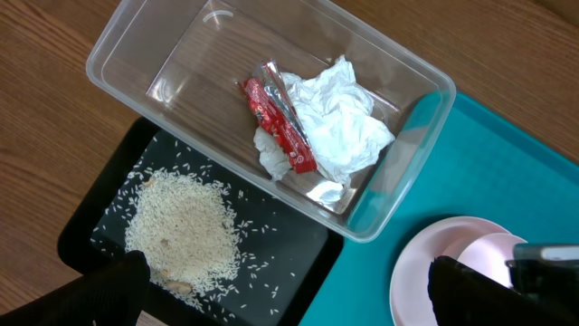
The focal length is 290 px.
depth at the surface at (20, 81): 357 millimetres
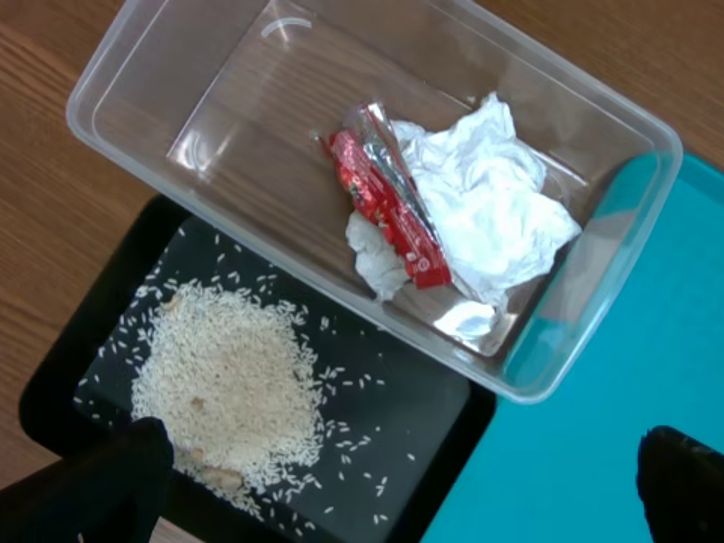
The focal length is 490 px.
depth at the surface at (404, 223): 321 millimetres
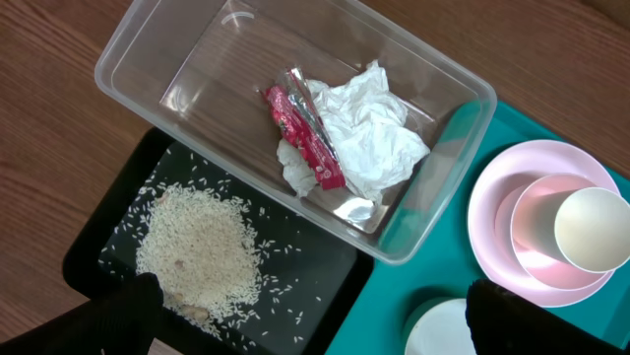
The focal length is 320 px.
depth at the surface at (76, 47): 362 millimetres
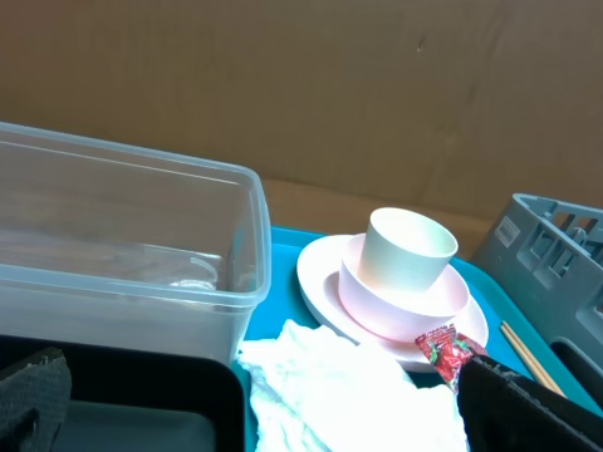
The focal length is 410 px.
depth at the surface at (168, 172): 365 millimetres
